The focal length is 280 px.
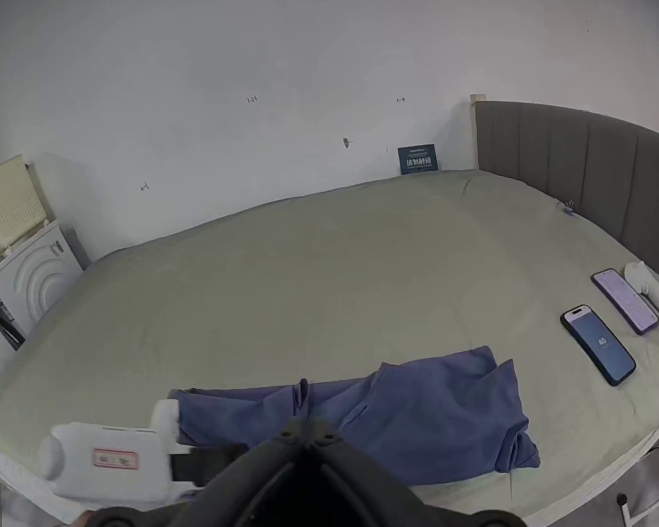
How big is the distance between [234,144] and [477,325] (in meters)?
1.141

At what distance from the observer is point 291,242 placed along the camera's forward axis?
0.751 metres

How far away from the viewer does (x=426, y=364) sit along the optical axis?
297 mm

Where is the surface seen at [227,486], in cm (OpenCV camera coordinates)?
(-2.6, 5.8, 5.2)

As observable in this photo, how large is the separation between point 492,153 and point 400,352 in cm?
99.7

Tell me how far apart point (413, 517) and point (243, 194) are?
50.62 inches

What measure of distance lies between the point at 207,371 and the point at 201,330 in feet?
0.395

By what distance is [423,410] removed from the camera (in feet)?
0.788

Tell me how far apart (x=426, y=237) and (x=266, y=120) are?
852 mm

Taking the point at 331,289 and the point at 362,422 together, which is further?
the point at 331,289

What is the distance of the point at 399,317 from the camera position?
1.377ft

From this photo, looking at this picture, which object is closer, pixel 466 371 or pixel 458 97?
pixel 466 371

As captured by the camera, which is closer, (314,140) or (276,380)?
(276,380)

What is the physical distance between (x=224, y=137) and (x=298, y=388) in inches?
43.90

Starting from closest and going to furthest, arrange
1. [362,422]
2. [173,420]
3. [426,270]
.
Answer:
[173,420], [362,422], [426,270]

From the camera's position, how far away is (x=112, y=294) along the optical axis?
0.751 m

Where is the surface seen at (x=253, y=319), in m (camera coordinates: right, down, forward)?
(-0.141, 0.102, 0.489)

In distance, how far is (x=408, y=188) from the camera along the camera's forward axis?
3.159 feet

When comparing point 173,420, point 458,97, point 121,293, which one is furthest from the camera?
point 458,97

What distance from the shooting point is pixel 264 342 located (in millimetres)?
428

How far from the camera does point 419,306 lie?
43.0 cm

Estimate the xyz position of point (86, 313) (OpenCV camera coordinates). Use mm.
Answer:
(-827, 141, 682)

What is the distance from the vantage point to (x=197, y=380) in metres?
0.375
